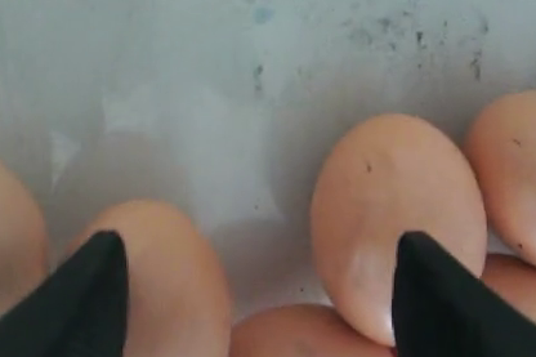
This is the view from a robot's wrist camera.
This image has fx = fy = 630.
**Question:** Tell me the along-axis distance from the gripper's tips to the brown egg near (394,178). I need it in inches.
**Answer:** approx. 1.3 in

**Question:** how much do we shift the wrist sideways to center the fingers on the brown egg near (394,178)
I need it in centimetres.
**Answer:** right by 3.0 cm

